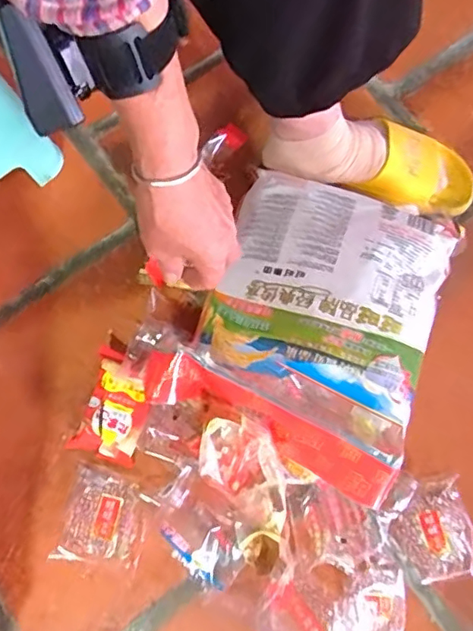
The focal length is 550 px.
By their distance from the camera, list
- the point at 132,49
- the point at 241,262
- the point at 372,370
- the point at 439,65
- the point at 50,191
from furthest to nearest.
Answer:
1. the point at 439,65
2. the point at 50,191
3. the point at 241,262
4. the point at 372,370
5. the point at 132,49

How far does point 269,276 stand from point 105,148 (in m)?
0.269

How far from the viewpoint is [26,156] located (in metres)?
0.576

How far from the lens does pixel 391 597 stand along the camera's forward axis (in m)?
0.517

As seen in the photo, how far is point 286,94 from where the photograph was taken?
1.633 ft

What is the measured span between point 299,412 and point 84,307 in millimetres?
262

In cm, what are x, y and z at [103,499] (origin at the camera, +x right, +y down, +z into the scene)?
(-13.1, 18.2, 53.9)

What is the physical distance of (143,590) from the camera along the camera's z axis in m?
0.532

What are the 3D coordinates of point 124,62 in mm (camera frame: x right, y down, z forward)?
(-61, -138, 298)

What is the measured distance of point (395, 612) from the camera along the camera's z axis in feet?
1.683

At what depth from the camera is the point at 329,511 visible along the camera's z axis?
0.546 meters

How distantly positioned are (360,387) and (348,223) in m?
0.168

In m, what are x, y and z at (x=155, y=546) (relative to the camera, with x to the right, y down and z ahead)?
(-0.080, 0.227, 0.538)

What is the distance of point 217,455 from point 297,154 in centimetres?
31.8

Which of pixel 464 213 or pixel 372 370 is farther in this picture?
pixel 464 213

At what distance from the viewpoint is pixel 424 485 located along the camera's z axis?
1.860 ft

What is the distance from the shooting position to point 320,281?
1.731 feet

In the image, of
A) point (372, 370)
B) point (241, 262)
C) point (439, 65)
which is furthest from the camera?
point (439, 65)

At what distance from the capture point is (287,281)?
536 mm

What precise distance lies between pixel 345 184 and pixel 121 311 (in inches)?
11.16

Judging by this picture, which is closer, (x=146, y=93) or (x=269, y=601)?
(x=146, y=93)

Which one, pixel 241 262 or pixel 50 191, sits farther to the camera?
pixel 50 191

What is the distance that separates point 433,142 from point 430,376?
0.275 m
